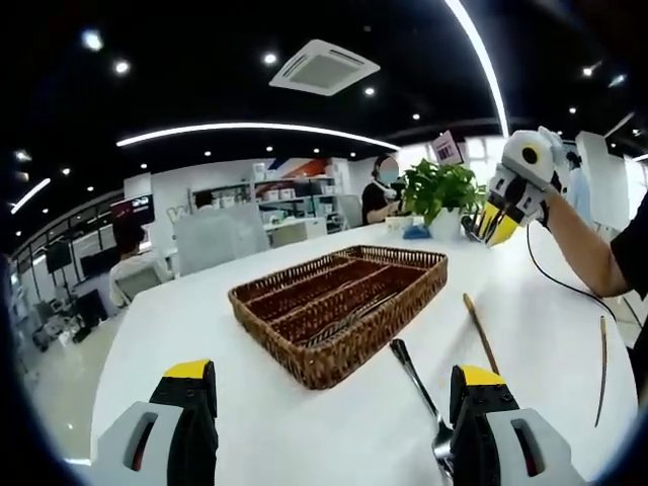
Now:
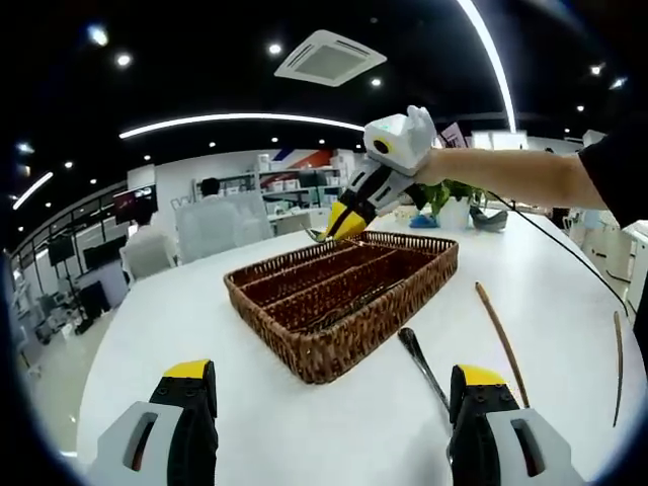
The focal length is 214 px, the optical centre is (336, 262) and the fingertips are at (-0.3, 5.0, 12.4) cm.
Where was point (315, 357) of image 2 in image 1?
[317, 367]
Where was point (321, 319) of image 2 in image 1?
[320, 332]
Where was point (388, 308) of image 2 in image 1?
[380, 322]
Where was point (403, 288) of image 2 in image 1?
[393, 303]
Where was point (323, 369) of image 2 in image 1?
[324, 376]
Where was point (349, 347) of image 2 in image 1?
[347, 358]
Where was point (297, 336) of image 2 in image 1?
[301, 349]
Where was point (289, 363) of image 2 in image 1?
[293, 373]
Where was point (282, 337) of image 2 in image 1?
[288, 350]
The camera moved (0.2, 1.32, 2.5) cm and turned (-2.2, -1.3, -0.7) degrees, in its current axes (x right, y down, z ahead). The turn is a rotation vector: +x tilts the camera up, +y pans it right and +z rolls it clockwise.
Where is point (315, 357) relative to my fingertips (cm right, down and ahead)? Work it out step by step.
Match in image 1: (317, 367)
Lens distortion: small
Without the rotation = (317, 367) rotated by (2.2, 1.3, 0.7) degrees = (321, 357)
Shift in x = 321 - 315 = 6 px, too small to triangulate
Estimated depth ~ 15.4 cm
Right of the camera ~ -1.6 cm
Down from the camera ~ 7.4 cm
Offset = (right, down, depth) - fingertips = (-1.6, 7.4, 15.4) - (-0.3, 5.0, 12.4) = (-1.3, 2.4, 3.0) cm
Between the fingers? no
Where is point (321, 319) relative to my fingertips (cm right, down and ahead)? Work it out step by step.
Match in image 1: (320, 332)
Lens distortion: small
Without the rotation = (320, 332) rotated by (2.2, 1.3, 0.7) degrees = (324, 323)
Shift in y = 323 - 319 = 4 px, too small to triangulate
Estimated depth ~ 25.1 cm
Right of the camera = (x - centre x) * depth / focal length = (321 - 336) * 25.1 / 214 = -1.8 cm
Down from the camera = (y - centre y) * depth / focal length = (319 - 262) * 25.1 / 214 = 6.7 cm
Offset = (right, down, depth) - fingertips = (-1.8, 6.7, 25.1) - (-0.3, 5.0, 12.4) = (-1.5, 1.7, 12.7) cm
Between the fingers? no
